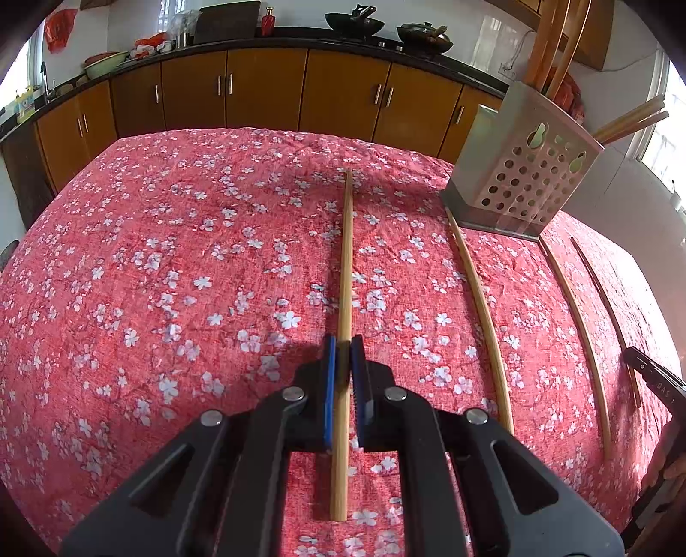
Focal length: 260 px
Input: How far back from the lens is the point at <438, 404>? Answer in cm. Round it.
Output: approximately 12 centimeters
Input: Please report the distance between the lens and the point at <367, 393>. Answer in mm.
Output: approximately 80 millimeters
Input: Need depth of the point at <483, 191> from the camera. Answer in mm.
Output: approximately 194 millimeters
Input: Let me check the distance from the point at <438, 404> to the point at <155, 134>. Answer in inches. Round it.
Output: approximately 17 inches
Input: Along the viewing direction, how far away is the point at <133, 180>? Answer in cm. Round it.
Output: approximately 19 centimeters
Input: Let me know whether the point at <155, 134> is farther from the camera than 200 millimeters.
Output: yes
